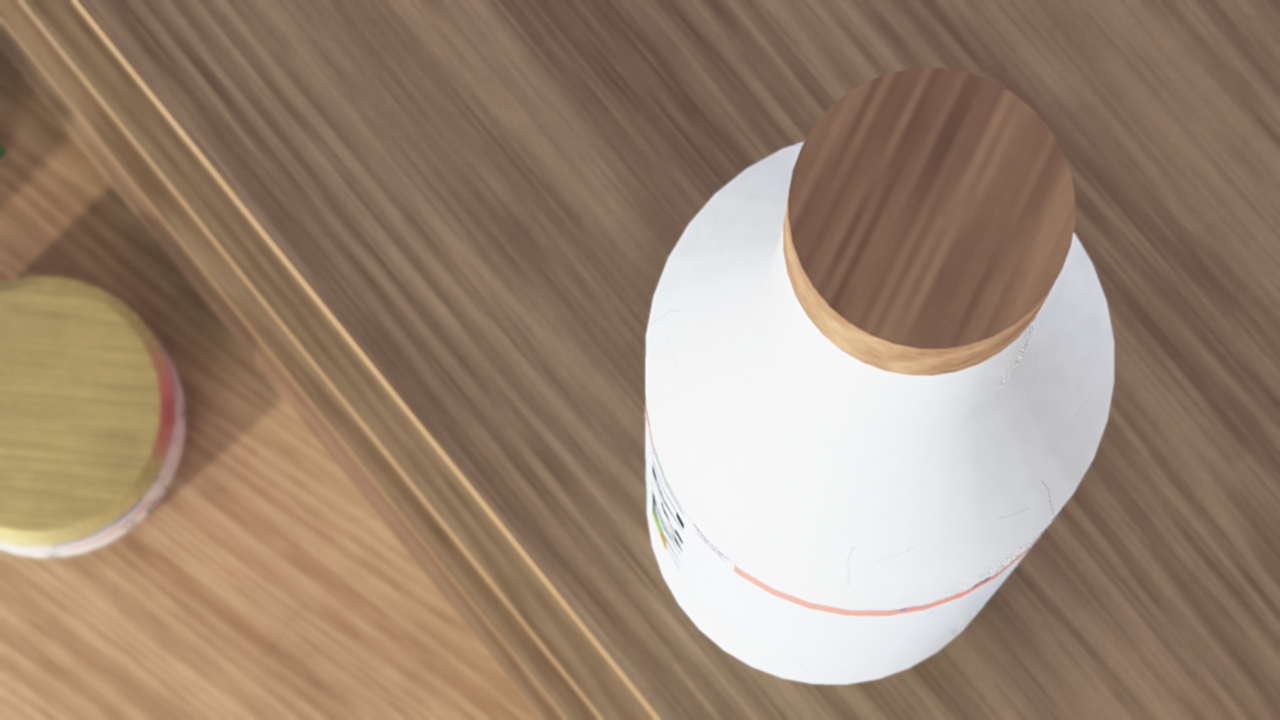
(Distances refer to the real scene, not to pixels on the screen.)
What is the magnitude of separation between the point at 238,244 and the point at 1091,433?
37.4cm

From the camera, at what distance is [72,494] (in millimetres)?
1190

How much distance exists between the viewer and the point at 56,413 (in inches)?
47.01

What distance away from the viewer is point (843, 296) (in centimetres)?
40.2

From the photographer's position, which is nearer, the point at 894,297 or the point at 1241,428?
the point at 894,297

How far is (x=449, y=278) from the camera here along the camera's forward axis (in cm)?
63.7

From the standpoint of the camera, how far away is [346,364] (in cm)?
82.8

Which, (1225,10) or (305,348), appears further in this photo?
(305,348)

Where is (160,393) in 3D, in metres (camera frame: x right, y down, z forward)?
(-0.148, 0.010, 1.195)

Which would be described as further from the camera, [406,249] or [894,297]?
[406,249]

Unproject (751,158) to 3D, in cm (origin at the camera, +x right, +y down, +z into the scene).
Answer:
(1.8, -3.3, 64.1)

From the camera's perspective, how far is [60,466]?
46.90 inches

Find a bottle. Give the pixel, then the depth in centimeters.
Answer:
(873,379), 42.7 centimeters

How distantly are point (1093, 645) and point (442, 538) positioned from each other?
407 mm

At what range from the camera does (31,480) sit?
119.1cm

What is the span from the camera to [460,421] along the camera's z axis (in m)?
0.633

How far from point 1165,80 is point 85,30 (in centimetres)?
28.8

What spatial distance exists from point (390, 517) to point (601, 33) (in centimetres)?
57.6
